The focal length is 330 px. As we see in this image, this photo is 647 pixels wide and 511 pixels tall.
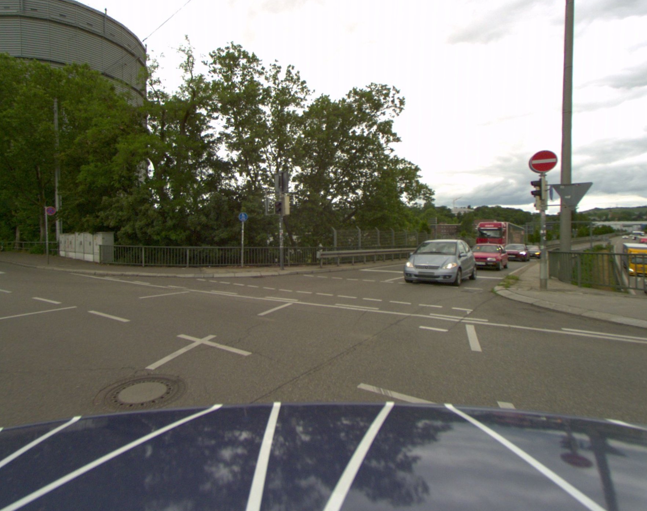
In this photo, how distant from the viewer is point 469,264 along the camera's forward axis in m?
12.9

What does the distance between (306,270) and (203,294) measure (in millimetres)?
6961

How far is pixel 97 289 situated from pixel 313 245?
1399 cm

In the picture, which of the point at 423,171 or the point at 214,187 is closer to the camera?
the point at 214,187

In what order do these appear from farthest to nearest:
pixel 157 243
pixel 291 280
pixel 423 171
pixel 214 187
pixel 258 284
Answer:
pixel 423 171 > pixel 214 187 > pixel 157 243 > pixel 291 280 > pixel 258 284

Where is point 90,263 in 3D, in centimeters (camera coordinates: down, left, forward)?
(45, 1266, 1650)

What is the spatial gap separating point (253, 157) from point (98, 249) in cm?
1142

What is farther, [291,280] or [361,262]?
[361,262]

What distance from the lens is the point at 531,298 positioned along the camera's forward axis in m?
9.59

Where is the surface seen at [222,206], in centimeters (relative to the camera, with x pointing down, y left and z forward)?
(-245, 508, 1590)

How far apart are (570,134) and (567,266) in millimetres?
4755

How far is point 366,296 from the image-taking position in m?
10.1

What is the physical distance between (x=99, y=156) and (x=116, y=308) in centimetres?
1438

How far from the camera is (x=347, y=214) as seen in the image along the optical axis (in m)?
27.1

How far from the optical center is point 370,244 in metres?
26.4

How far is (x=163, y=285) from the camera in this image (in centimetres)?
1151

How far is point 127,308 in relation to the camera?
7.52m

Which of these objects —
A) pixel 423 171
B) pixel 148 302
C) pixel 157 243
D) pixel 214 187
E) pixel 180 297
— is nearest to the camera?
pixel 148 302

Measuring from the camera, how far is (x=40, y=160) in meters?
17.9

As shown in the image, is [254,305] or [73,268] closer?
[254,305]

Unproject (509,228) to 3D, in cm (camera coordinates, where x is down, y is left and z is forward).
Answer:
(-312, -1998, 3997)

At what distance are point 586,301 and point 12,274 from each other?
803 inches

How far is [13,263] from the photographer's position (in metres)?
16.2
